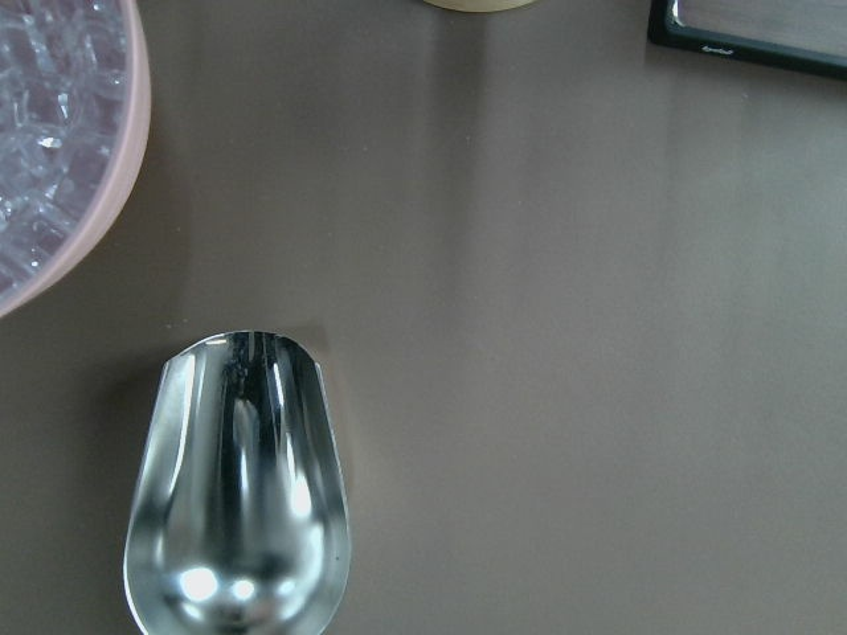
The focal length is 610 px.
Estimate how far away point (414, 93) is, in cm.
29.5
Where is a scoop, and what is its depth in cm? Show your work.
Pixel: (240, 535)
Endpoints: (138, 482), (342, 482)
Span in the image = 342 − 138 = 204 px
Real span ≈ 8.7 cm
Depth = focal length × real span ÷ span in the image = 610 × 8.7 ÷ 204 = 26.0 cm
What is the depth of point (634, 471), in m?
0.32
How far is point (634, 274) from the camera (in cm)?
31.3
